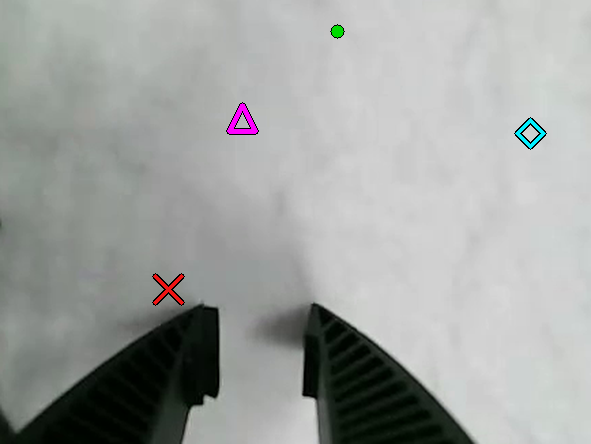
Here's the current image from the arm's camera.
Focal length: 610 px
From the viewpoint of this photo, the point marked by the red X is 14.0 cm away.
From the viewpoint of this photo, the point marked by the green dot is 13.2 cm away.
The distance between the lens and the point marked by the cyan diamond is 14.6 cm.
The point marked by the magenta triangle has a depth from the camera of 13.3 cm.
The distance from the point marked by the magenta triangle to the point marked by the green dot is 2.7 cm.
